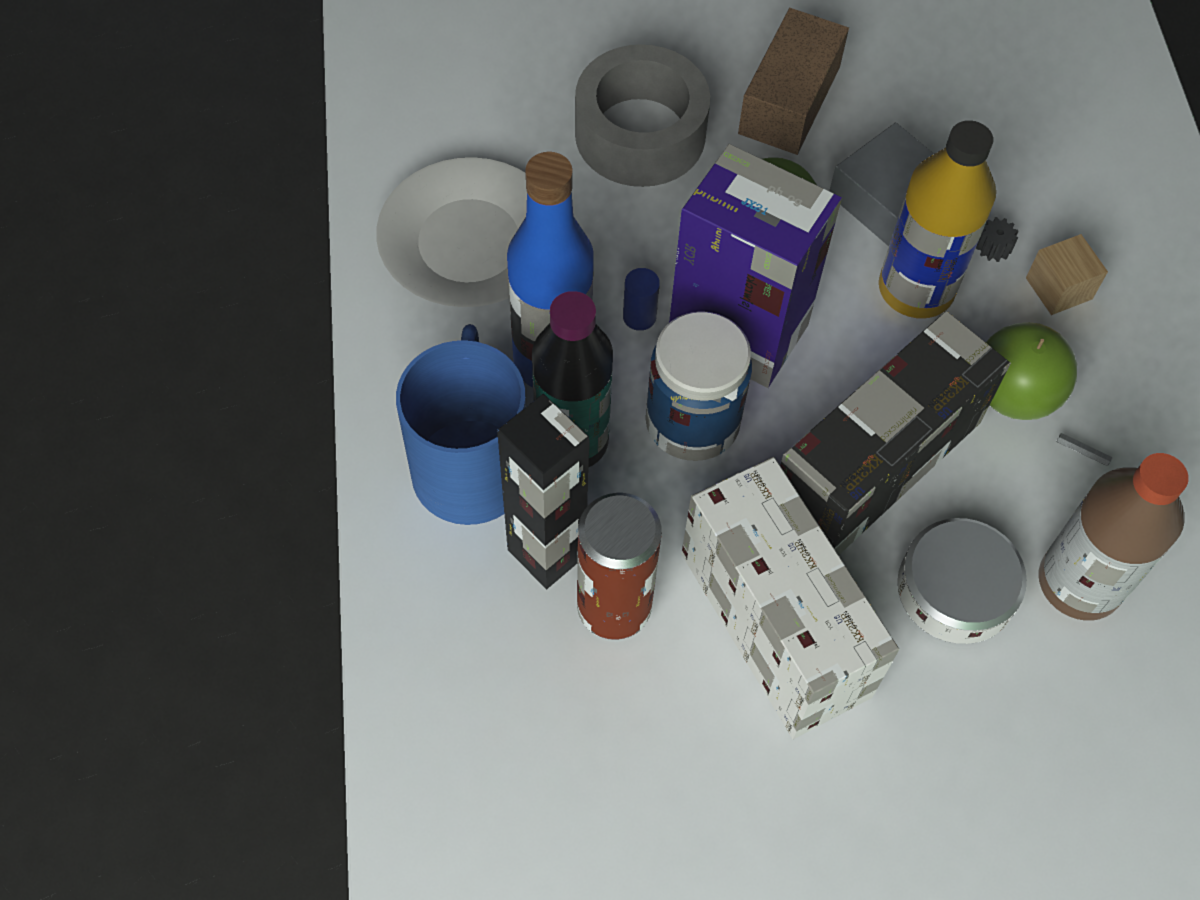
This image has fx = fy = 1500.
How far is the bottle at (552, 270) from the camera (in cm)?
101.8
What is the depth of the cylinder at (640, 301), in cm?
123.0
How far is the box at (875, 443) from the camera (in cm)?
109.7
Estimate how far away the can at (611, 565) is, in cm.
96.8
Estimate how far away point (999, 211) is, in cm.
123.6
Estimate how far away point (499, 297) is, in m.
1.167
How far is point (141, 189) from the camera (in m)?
2.209
